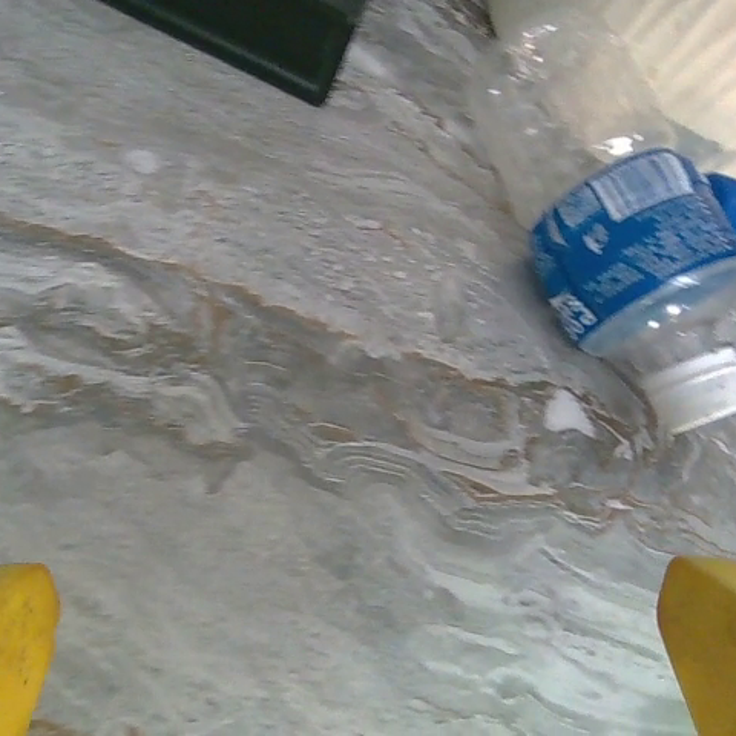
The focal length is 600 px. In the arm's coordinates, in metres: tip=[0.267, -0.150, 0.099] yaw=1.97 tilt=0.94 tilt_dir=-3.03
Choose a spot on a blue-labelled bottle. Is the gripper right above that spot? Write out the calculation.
Blue-labelled bottle: pixel (638, 269)
Going straight down, the gripper lands at: (244, 617)
Gap right in the image ~ 0.111 m
Gap up in the image ~ 0.105 m
Image right, in the arm's axes = (cos(yaw), sin(yaw)) = (cos(1.97), sin(1.97)) = (-0.389, 0.921)
Image up, in the arm's axes = (-sin(yaw), cos(yaw)) = (-0.921, -0.389)
Move = gap right * image right + gap up * image up = 0.111 * (-0.389, 0.921) + 0.105 * (-0.921, -0.389) = (-0.140, 0.061) m
Target = tip + move = (0.267, -0.150) + (-0.140, 0.061) = (0.127, -0.089) m
Length of the move = sqrt((-0.140)**2 + 0.061**2) = 0.153 m
Lined up (within 0.02 m)? 0.153 >= 0.02, so no
